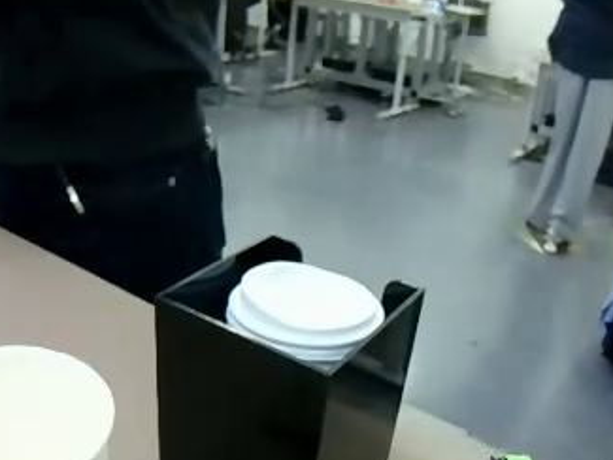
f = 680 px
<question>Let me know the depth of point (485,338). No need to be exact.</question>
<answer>7 feet.</answer>
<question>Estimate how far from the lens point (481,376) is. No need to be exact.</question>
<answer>7 feet.</answer>
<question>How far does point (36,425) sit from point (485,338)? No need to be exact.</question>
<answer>7 feet.</answer>
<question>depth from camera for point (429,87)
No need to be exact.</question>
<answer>17 feet.</answer>
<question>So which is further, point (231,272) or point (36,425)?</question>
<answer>Point (231,272).</answer>
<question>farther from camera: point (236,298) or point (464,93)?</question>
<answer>Point (464,93).</answer>
